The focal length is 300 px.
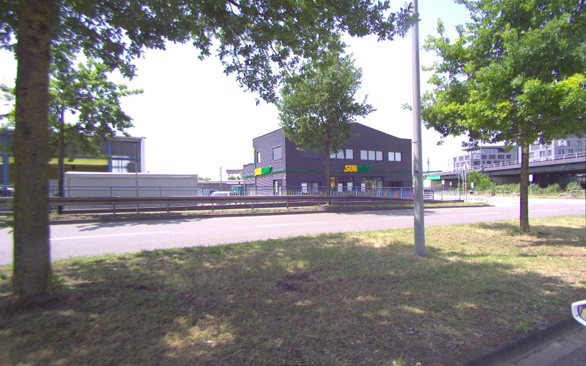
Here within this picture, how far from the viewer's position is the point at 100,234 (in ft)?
26.4

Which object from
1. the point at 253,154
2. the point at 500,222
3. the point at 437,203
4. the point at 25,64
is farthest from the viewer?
the point at 253,154

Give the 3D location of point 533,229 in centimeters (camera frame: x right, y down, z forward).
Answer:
(714, 127, 900)

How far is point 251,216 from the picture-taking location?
12.7 metres

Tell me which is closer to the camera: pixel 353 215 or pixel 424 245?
pixel 424 245

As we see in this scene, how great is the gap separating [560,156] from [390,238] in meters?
72.2

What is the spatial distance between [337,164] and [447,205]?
1318 centimetres

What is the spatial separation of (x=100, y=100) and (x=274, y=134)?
64.2ft

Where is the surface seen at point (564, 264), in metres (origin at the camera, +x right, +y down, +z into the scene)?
(4.56, 1.29, 5.10)

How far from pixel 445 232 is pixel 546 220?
5.76m

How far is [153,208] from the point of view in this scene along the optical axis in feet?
43.4

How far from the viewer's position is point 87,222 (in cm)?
998

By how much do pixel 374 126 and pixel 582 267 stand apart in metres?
30.6

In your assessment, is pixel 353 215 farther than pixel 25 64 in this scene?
Yes

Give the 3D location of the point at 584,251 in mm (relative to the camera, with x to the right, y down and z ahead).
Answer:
(6116, 1338, 6350)

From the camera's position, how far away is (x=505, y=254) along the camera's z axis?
5.90 meters

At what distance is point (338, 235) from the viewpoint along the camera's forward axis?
7.43m

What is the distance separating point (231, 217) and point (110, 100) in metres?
6.50

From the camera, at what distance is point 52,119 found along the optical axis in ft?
37.7

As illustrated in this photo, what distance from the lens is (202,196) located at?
45.0ft

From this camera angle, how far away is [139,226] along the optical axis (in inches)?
380

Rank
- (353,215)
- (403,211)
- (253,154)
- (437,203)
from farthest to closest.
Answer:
(253,154) → (437,203) → (403,211) → (353,215)

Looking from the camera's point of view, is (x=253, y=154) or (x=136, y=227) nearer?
(x=136, y=227)
